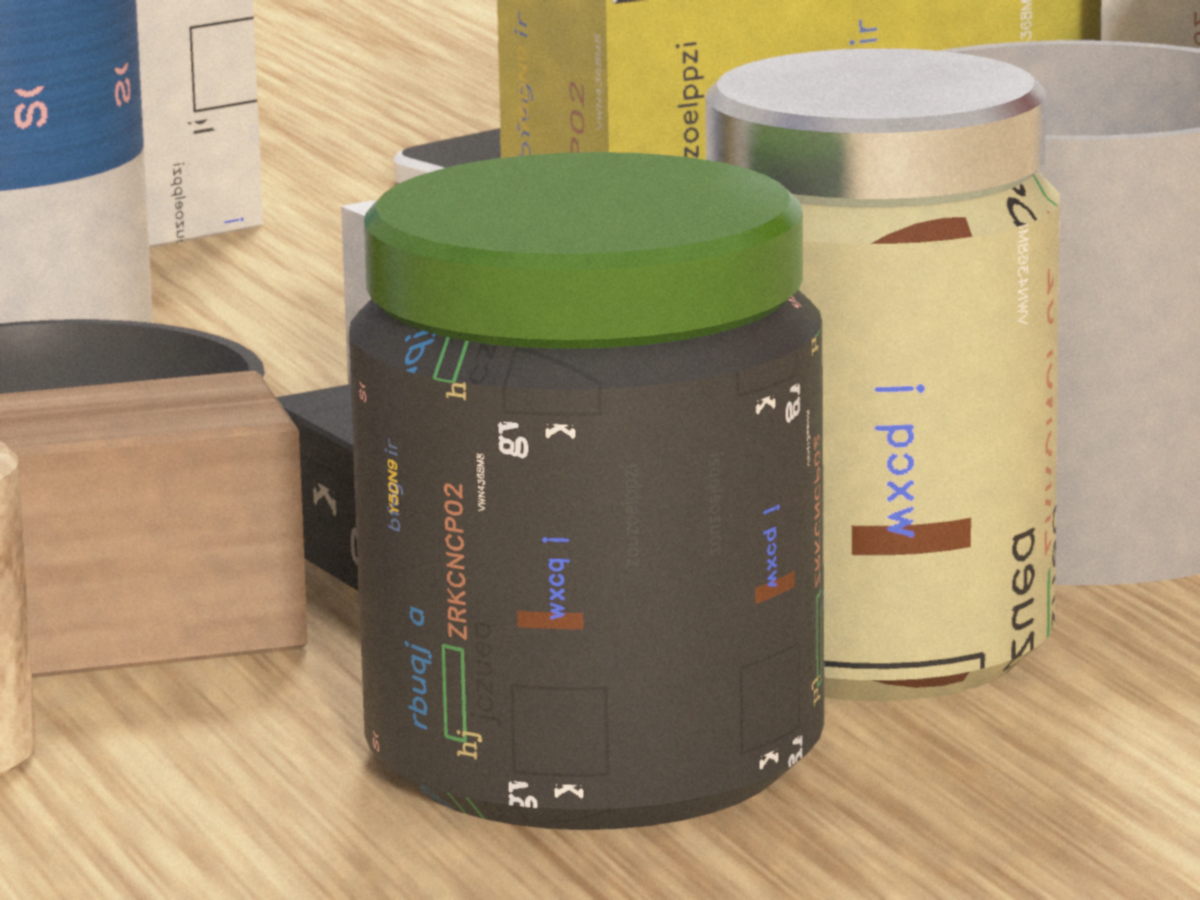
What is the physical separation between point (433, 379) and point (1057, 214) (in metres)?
0.125

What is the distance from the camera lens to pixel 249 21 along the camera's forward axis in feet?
3.444

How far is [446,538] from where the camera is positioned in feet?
2.238

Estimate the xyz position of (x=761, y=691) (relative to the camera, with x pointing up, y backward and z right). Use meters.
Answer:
(-0.038, -0.694, 0.026)

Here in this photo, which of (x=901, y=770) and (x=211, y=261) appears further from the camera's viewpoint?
(x=211, y=261)

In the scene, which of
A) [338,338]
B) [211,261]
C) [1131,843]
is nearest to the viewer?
[1131,843]

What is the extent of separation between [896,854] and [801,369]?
0.077 meters

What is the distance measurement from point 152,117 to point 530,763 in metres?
0.387

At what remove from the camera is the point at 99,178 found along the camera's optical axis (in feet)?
3.124

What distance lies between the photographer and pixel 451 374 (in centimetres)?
67.4

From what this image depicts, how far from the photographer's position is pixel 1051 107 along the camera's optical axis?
0.858 meters

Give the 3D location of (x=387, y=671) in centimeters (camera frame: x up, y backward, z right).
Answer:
(-3.5, -70.1, -3.4)

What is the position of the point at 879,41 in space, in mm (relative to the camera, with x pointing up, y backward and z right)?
(91, -984, 63)

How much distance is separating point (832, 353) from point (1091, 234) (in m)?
0.080

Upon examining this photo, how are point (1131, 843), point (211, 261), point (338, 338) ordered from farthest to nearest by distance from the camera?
point (211, 261) > point (338, 338) > point (1131, 843)

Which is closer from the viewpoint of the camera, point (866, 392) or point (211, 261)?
point (866, 392)

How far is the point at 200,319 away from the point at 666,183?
0.298 metres

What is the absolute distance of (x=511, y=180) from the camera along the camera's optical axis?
711 mm

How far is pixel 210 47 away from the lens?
3.428 ft

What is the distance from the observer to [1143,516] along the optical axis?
80.0 centimetres

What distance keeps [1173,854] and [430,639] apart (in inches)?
4.74

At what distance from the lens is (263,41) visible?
50.06 inches

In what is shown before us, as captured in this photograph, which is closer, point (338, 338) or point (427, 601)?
point (427, 601)
